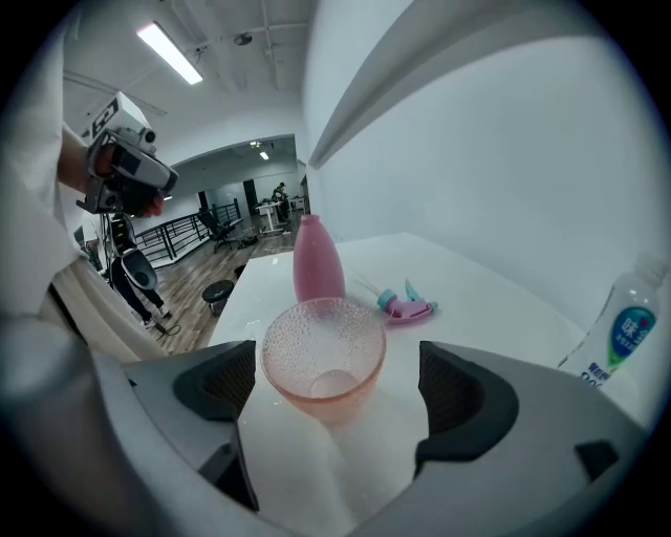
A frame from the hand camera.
Prompt: Is the spot at (x=463, y=310) located more distant from the camera compared to the spot at (x=342, y=222)? Return a boolean.
Response: False

Prompt: Please report the distance between the lens and the spot at (x=388, y=392). [meters] Just the number.
Response: 0.138

Prompt: Next: depth of the spot at (x=370, y=203) minus depth of the spot at (x=476, y=301). [meters] Just the number.
Response: 0.774

Prompt: Looking at this photo, is the spot at (x=423, y=314) or the spot at (x=392, y=195) farther from where the picture was taken?
Response: spot at (x=392, y=195)

Prompt: How far is the spot at (x=370, y=203) from the spot at (x=476, y=301) (meters)? Just the number.
Response: 0.913

